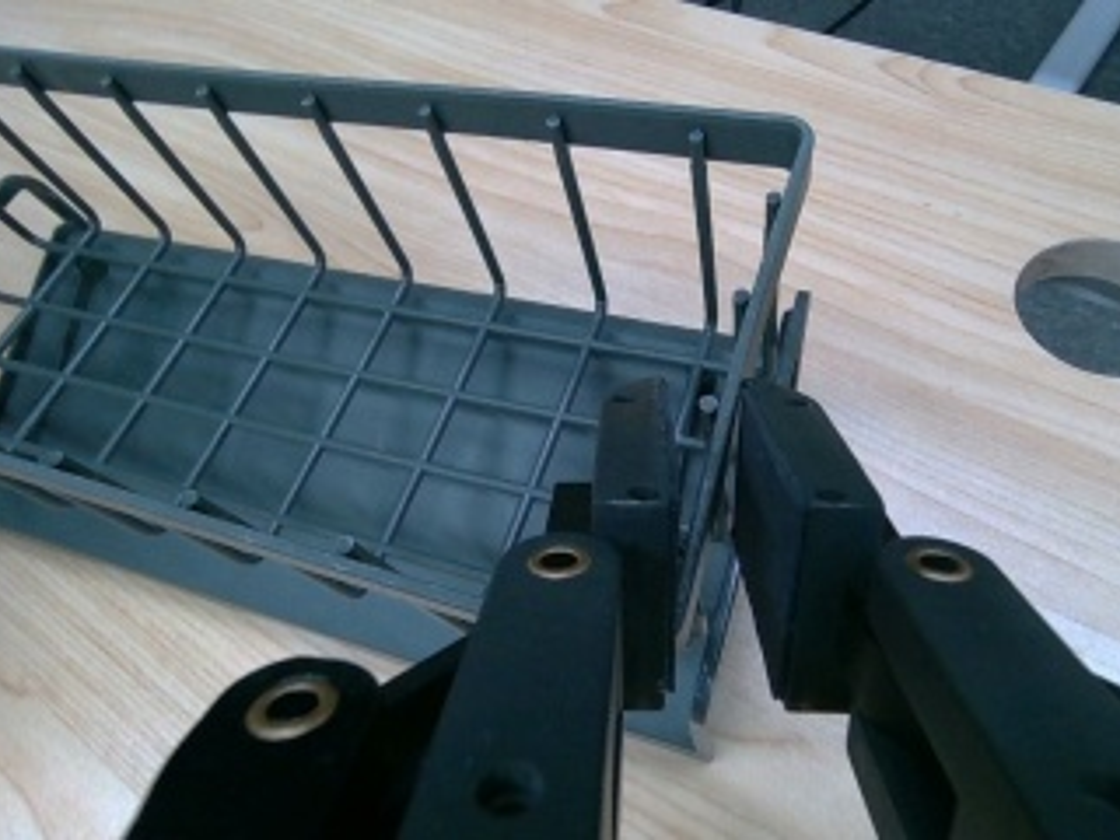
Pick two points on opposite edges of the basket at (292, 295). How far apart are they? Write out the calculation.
Real span ≈ 13.1 cm
Edge pixels: (311, 620), (359, 83)
Apparent span = √((359 − 311)² + (620 − 83)²) = 539 px
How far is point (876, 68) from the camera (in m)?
0.282
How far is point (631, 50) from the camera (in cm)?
30.7
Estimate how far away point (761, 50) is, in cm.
29.6
